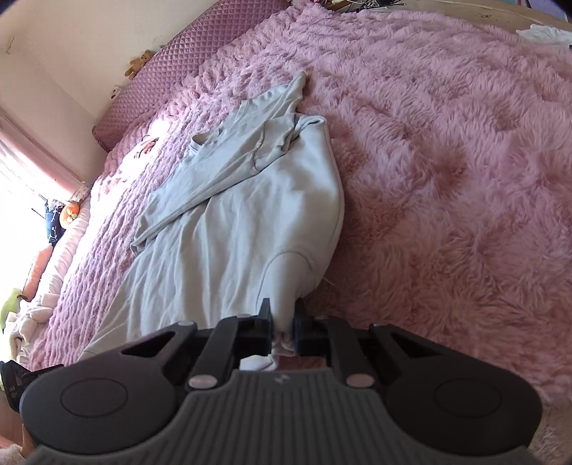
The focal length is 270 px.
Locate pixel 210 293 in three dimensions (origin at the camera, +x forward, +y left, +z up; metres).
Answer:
(0.280, 0.077, -0.058)

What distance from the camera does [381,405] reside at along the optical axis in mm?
47

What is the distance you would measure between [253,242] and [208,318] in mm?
91

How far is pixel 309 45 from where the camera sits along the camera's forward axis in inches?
26.77

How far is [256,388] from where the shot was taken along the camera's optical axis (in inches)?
2.19

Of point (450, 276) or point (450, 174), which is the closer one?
point (450, 276)

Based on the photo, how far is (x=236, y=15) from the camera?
1.448 meters

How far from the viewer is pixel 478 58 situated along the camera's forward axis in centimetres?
19.0

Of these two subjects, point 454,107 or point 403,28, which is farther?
point 403,28

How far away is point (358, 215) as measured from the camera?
20.9 cm

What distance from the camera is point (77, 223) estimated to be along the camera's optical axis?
56.92 inches

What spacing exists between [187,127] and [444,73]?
1069 mm

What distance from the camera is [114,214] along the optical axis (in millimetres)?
1002

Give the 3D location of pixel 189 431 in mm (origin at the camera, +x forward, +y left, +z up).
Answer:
(42, 19, -39)

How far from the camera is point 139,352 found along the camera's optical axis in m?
0.069

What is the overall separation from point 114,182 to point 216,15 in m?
1.448

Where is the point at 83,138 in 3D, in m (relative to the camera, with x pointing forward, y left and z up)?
(1.810, 1.801, 0.920)

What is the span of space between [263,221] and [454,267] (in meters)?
0.194

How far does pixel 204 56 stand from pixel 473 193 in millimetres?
2153

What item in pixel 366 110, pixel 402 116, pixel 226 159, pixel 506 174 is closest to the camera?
pixel 506 174

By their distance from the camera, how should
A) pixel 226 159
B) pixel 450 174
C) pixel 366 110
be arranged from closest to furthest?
pixel 450 174 → pixel 366 110 → pixel 226 159

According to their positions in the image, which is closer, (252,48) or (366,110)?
(366,110)

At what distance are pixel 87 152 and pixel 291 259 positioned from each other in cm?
250.5
